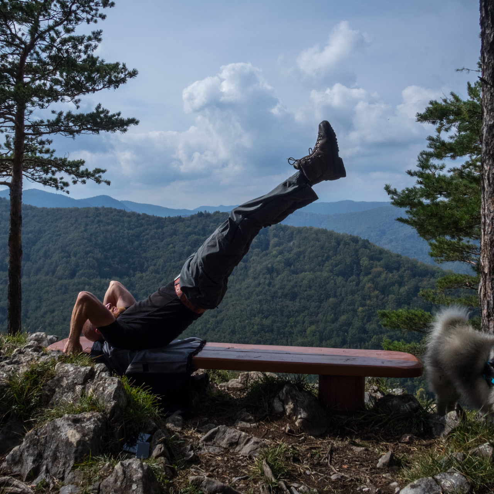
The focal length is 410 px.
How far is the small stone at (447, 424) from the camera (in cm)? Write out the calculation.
Endpoints: (429, 420), (460, 420)
Real size ≈ 23.4 cm
Apparent size = 460 - 429 = 31 px
Distance = focal length × real size / apparent size = 410 × 23.4 / 31 = 309.5 cm
